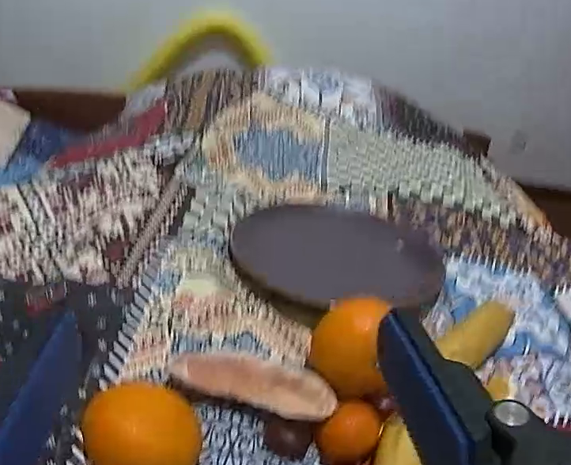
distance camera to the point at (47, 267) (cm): 36
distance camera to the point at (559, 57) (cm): 163
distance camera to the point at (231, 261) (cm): 41
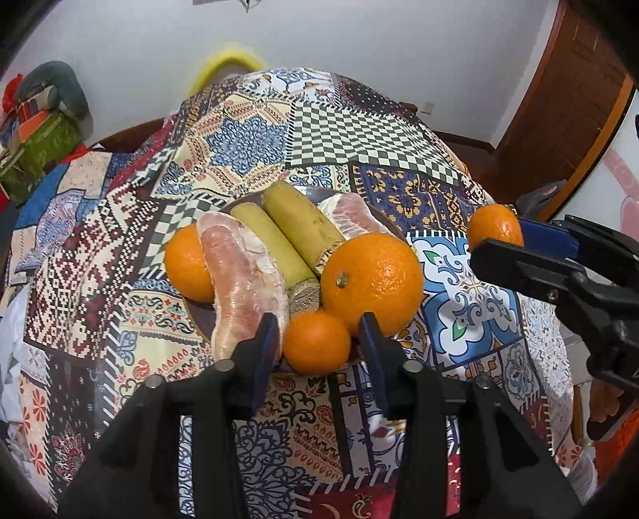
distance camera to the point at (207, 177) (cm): 27
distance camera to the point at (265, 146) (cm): 31
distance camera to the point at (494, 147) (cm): 166
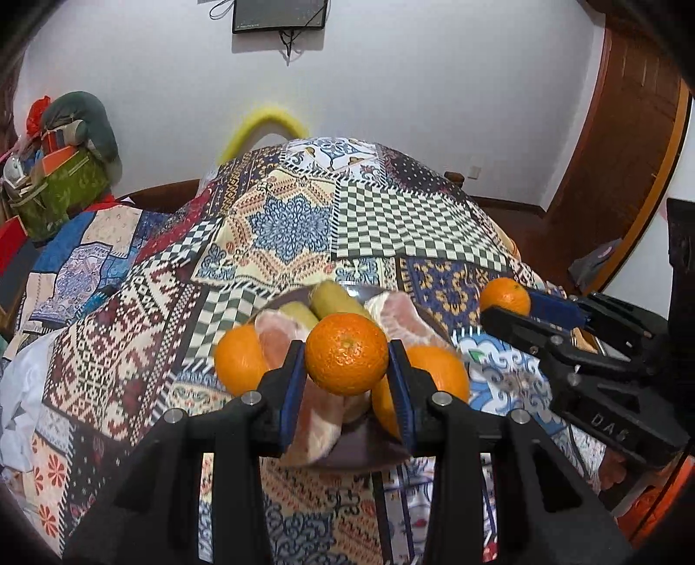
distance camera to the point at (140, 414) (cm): 15
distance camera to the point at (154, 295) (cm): 23
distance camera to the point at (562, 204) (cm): 156
